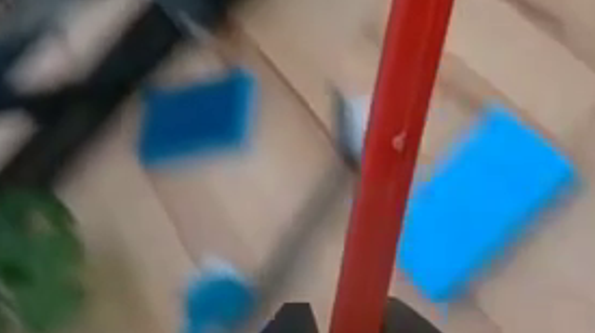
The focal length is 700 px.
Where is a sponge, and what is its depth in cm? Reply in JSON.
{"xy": [503, 176], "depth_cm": 38.5}
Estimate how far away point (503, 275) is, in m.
0.381
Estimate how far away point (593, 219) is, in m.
0.364
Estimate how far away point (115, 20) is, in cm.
68.1
